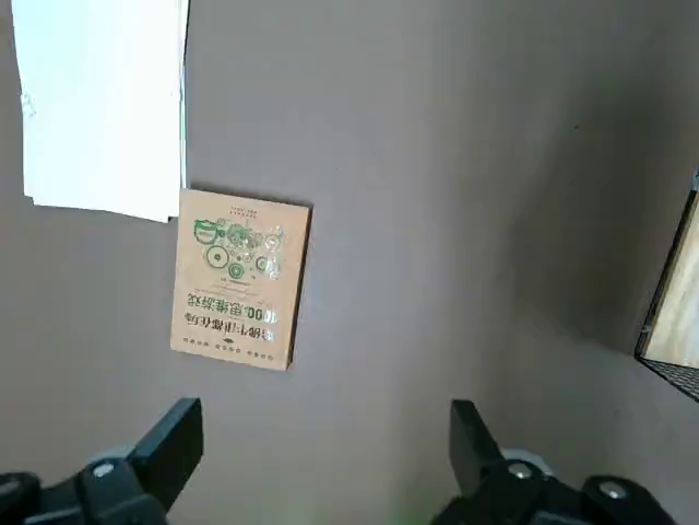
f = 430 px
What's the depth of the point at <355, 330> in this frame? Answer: Roughly 59.1 cm from the viewpoint.
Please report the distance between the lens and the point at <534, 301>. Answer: It's about 56.3 cm away.
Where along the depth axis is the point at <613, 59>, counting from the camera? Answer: That's 49.7 cm.
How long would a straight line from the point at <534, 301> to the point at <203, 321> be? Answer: 45.4 cm or so.
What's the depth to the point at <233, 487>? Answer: About 66.1 cm from the camera.
